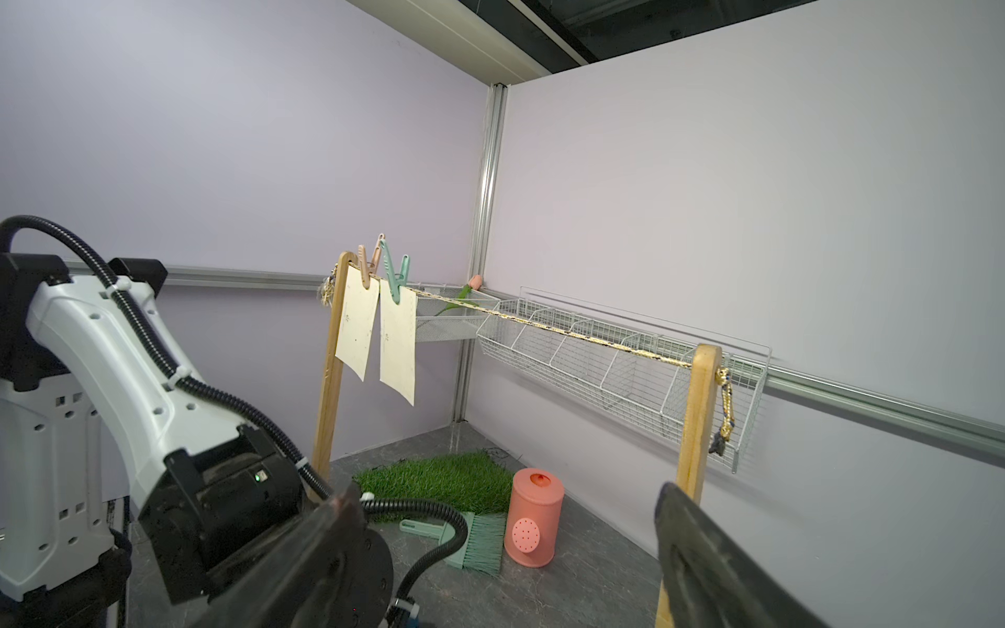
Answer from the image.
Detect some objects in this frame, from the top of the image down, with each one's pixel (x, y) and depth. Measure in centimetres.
1. white paper card: [398, 321]; 47.3 cm
2. white paper card: [353, 344]; 55.3 cm
3. wooden post: [332, 373]; 60.3 cm
4. wooden post: [703, 388]; 21.3 cm
5. green artificial grass mat: [473, 482]; 74.3 cm
6. green dustpan brush: [481, 551]; 62.0 cm

